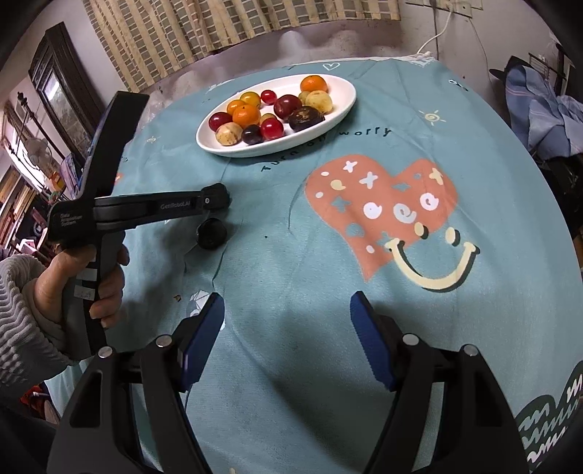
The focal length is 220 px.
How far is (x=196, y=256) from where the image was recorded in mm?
216

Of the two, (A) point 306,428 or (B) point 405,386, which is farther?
(A) point 306,428

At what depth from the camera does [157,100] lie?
102.3 centimetres

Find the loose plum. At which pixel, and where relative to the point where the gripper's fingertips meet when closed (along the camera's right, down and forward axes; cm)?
(211, 233), offset (-7.6, -4.1, 8.1)

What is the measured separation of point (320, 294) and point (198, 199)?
11.9 centimetres

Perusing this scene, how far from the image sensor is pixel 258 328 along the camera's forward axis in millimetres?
162

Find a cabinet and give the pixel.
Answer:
(62, 105)

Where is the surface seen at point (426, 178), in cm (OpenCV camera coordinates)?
(13.3, -5.8, 18.2)

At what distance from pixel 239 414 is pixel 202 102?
0.648 m

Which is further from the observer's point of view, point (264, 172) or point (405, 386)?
point (264, 172)

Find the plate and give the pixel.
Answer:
(342, 109)

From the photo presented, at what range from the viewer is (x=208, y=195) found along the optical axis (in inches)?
8.41

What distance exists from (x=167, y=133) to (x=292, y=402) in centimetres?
56.4

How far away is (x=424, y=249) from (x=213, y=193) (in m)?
0.207

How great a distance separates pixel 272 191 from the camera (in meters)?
0.229

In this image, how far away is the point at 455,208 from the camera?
0.158 m

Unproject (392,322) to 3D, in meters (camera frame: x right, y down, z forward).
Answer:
(0.046, 0.038, 0.087)

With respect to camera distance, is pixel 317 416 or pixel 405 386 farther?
pixel 317 416

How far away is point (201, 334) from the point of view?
0.271 feet

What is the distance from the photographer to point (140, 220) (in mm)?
124
